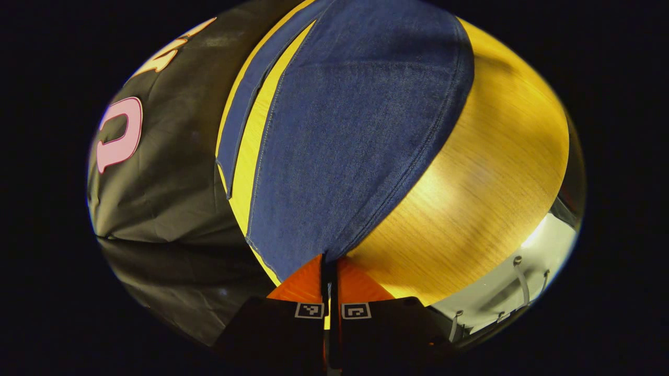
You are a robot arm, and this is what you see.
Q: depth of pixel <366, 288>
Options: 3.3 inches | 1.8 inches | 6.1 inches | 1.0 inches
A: 3.3 inches
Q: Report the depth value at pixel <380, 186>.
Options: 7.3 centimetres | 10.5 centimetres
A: 10.5 centimetres
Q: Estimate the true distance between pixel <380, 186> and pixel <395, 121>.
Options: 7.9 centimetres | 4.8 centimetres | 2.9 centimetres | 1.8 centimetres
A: 4.8 centimetres
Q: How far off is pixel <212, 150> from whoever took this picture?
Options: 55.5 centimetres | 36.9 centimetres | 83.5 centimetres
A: 55.5 centimetres
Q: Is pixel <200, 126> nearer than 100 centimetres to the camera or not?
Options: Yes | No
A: Yes
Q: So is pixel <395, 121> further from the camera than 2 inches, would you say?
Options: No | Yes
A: Yes
